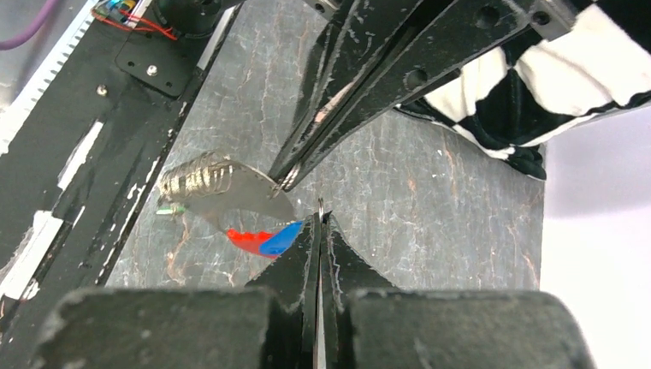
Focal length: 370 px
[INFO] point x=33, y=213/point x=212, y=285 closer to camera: point x=33, y=213
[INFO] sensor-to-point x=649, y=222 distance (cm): 63
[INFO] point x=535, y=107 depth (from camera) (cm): 53
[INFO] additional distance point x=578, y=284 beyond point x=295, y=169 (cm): 51
